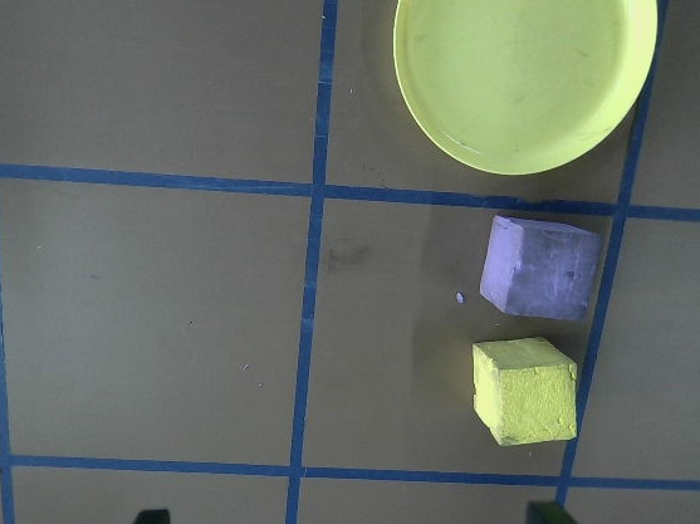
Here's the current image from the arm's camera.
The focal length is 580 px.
1. If the camera were level and pointing due south, would the yellow plate seen at <517, 84> be toward the west or east?
west
2. To drag the yellow plate seen at <517, 84> toward the middle of the image, which side of it do you hold, left or right?
left
